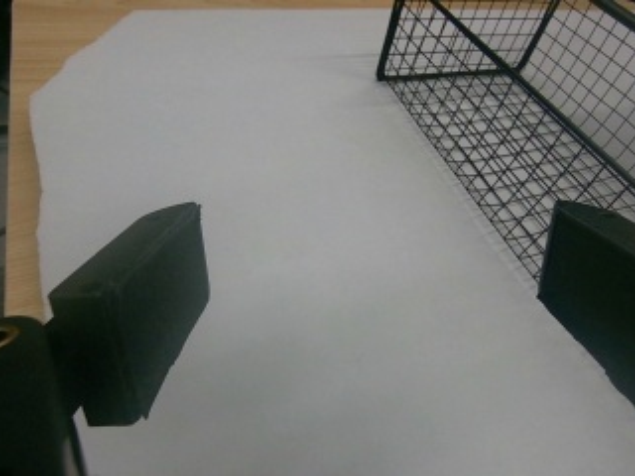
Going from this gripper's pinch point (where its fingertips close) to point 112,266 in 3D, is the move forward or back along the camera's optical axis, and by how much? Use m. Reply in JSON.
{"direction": "back", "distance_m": 0.033}

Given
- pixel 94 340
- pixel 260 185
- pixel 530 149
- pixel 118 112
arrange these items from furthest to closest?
1. pixel 530 149
2. pixel 118 112
3. pixel 260 185
4. pixel 94 340

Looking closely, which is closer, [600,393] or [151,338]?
[151,338]

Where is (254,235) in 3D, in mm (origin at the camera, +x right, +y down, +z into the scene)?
(-31, -1, 217)

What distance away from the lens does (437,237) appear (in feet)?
0.77

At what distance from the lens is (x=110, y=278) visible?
7.0cm

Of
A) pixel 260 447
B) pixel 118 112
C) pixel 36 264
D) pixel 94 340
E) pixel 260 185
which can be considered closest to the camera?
pixel 94 340

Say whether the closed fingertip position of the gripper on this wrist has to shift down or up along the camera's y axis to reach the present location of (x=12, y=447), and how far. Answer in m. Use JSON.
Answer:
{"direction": "down", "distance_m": 0.027}

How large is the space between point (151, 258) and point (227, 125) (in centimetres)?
20.5

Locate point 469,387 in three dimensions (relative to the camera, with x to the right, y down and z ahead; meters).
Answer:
(0.065, 0.064, 0.180)

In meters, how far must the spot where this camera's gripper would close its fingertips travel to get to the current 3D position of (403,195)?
0.15

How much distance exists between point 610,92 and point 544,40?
94 millimetres

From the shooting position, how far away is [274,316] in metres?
0.19

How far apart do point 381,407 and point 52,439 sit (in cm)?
14.1

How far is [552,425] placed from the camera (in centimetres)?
17.4

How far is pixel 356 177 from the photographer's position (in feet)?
0.84

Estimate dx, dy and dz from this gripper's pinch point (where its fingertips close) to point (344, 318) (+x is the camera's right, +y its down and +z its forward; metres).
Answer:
(0.000, 0.041, 0.087)

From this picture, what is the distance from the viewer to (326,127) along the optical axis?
0.28 meters

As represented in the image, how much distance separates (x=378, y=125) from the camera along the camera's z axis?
0.29 m

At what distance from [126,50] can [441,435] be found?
0.31 meters

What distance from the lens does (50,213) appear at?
0.21 meters

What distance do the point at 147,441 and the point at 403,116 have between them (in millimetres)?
249

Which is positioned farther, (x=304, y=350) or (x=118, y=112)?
(x=118, y=112)

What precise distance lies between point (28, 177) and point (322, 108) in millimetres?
176

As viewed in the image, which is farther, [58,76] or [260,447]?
[58,76]

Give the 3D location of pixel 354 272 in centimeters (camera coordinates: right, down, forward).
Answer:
(1.8, 1.7, 21.1)

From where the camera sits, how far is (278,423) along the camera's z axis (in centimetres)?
16.2
